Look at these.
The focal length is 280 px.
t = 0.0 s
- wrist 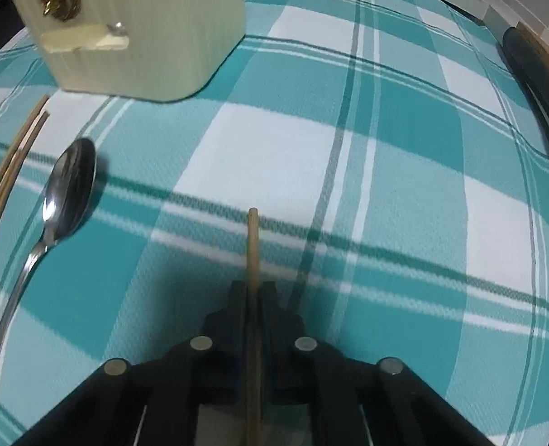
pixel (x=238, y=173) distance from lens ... 15 cm
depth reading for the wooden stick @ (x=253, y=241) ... 13 cm
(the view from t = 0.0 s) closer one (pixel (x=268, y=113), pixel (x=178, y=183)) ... pixel (x=178, y=183)
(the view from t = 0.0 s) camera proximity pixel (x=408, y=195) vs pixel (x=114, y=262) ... pixel (x=114, y=262)
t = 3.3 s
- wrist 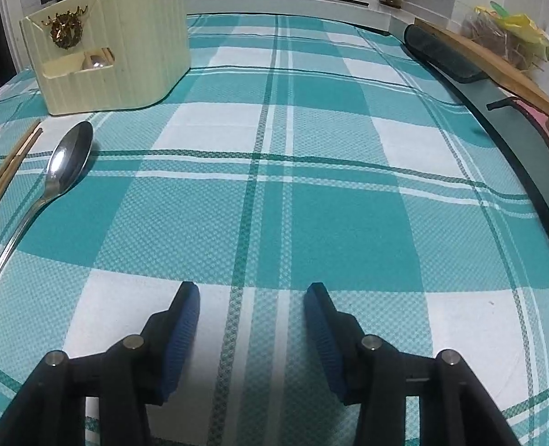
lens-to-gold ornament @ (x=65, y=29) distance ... 14 cm
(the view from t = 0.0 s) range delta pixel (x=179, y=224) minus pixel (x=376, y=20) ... -11 cm
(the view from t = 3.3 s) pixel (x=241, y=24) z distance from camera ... 44 cm
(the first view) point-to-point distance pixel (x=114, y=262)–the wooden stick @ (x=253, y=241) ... 7 cm
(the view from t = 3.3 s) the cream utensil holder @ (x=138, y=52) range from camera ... 18 cm
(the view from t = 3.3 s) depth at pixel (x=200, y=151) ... 19 cm
